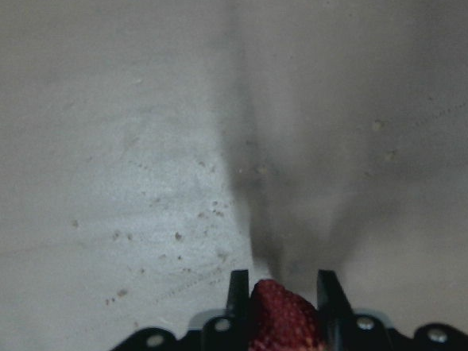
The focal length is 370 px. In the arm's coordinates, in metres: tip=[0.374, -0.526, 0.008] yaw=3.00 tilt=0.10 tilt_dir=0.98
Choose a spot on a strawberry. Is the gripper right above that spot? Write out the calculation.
Strawberry: pixel (283, 319)
Going straight down, the gripper lands at: (283, 295)
Gap right in the image ≈ -0.001 m
Gap up in the image ≈ 0.005 m (measured parallel to the ground, though from here the point appears below the landing spot)
Image right, in the arm's axes = (cos(yaw), sin(yaw)) = (cos(3.00), sin(3.00)) = (-0.990, 0.141)
Image up, in the arm's axes = (-sin(yaw), cos(yaw)) = (-0.141, -0.990)
Move = gap right × image right + gap up × image up = -0.001 × (-0.990, 0.141) + 0.005 × (-0.141, -0.990) = (0.000, -0.005) m
Goal = tip + move = (0.374, -0.526) + (0.000, -0.005) = (0.374, -0.531) m
Distance to move = √(0.000² + (-0.005)²) = 0.005 m
Lined up (within 0.02 m)? 0.005 < 0.02, so yes
